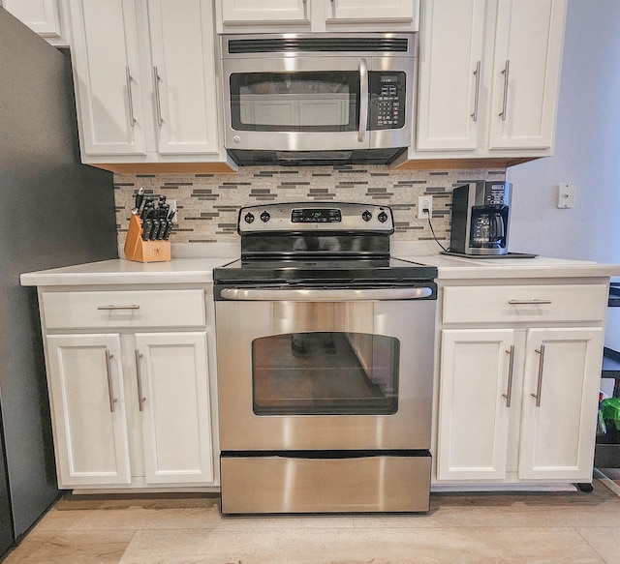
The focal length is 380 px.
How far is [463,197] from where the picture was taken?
5.50 ft

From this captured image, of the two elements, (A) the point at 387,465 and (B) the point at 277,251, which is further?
(B) the point at 277,251

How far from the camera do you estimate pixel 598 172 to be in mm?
1847

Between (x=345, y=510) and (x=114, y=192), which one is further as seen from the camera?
(x=114, y=192)

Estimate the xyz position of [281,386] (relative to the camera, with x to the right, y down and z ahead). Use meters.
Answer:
(-0.10, 0.38, 1.35)

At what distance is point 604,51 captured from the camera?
5.82ft

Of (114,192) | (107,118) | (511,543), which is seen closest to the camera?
(511,543)

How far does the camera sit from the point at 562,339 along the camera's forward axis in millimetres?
1331

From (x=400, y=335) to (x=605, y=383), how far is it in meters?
1.41

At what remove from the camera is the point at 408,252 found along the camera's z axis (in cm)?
186

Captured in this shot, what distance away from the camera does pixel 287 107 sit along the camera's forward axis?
1505 mm

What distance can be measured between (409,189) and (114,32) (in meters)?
1.40

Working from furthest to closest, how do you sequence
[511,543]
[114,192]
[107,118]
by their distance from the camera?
[114,192] → [107,118] → [511,543]

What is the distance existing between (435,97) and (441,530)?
1621 millimetres

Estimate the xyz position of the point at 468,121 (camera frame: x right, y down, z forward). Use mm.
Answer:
(641, -651, 1520)

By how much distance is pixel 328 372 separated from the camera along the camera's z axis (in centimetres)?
136

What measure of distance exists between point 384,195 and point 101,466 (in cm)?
164

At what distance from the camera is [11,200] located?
121cm

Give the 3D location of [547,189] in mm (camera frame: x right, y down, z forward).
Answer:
(1182, -462, 1865)

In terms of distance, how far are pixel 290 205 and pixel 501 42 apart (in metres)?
1.06

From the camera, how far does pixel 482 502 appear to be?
1452mm

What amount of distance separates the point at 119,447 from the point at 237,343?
580 millimetres

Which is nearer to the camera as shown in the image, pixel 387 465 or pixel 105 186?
pixel 387 465
